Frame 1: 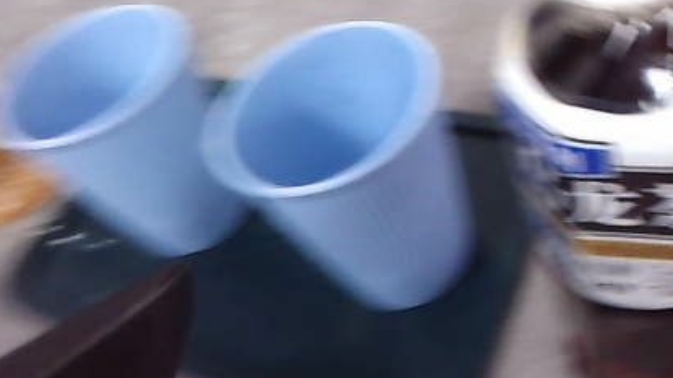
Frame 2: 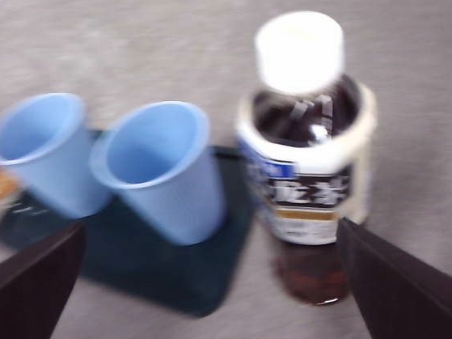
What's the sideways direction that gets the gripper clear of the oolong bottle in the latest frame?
left

